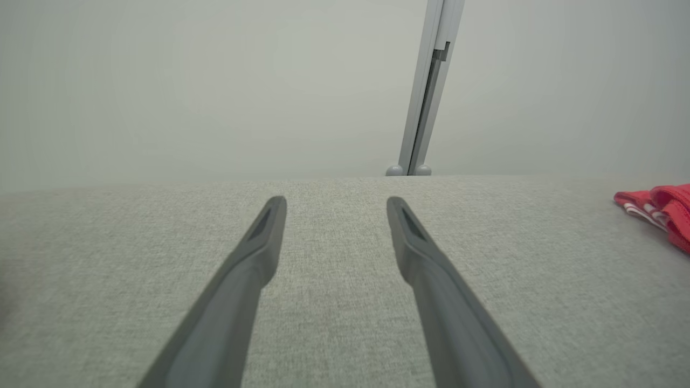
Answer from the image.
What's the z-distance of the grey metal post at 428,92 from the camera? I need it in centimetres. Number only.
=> 54.7
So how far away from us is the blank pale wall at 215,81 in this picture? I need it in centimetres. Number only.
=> 47.4
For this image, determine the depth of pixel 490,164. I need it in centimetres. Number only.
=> 64.8
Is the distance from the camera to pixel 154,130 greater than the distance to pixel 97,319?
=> Yes
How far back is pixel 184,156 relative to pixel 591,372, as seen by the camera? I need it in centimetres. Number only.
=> 41.8
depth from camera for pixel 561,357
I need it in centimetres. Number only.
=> 12.4
